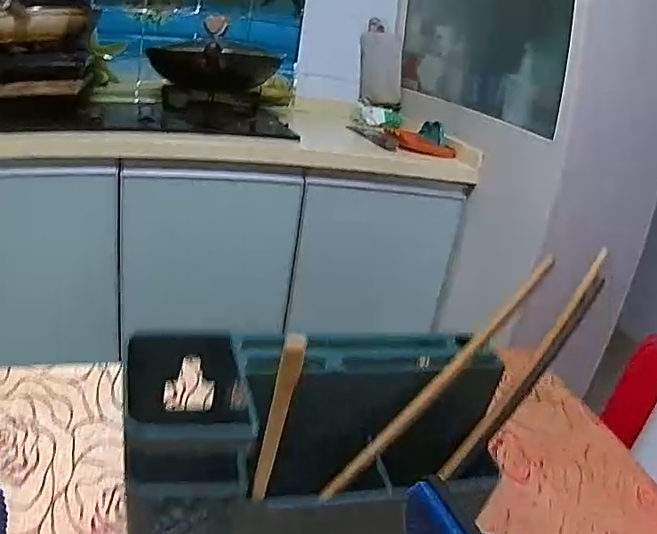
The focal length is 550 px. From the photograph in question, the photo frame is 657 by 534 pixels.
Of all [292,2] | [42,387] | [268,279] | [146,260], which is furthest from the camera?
[292,2]

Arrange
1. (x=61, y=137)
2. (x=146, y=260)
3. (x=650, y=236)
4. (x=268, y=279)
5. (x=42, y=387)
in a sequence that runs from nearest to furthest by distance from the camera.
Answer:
(x=42, y=387), (x=61, y=137), (x=146, y=260), (x=268, y=279), (x=650, y=236)

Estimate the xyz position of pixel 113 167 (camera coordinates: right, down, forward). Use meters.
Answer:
(-0.398, -0.197, 0.972)

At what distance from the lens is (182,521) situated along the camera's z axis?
0.759 feet

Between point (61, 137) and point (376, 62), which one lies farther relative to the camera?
point (376, 62)

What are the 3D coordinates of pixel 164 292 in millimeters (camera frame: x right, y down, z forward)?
(-343, 52, 1111)

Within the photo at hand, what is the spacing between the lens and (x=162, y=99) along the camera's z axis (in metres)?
1.237

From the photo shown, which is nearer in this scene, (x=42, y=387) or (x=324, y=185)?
(x=42, y=387)

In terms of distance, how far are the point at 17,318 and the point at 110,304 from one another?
214 mm

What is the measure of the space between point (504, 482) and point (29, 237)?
0.951m

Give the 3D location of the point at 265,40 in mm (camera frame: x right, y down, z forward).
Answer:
(-151, -652, 1475)

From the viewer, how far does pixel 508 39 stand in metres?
1.068

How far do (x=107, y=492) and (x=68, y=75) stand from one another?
0.938m

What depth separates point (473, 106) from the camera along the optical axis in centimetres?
122.2

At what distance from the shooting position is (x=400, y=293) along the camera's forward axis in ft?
4.179

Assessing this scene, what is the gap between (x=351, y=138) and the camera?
1263 mm

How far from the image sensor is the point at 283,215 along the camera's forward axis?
111.2 cm

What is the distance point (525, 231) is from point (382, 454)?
829mm

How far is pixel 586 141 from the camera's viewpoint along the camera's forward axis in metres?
0.917

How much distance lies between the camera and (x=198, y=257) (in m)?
1.098

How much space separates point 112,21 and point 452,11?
0.900m

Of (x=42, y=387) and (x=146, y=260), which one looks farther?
(x=146, y=260)

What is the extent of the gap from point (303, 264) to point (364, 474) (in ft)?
2.927
